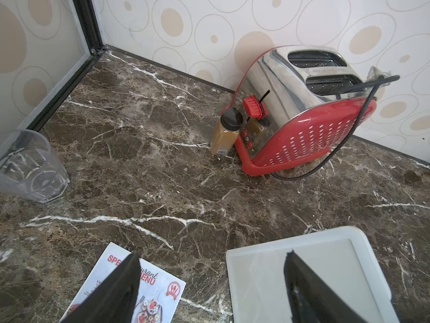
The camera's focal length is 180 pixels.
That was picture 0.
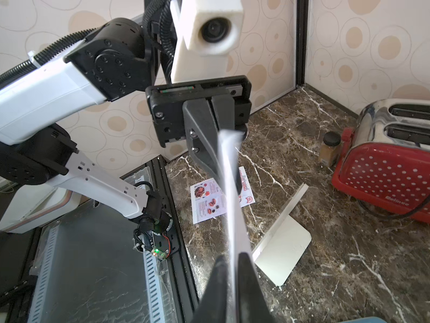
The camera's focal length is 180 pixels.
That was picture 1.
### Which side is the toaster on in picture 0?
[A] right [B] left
A

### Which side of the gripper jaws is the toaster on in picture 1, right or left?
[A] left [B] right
B

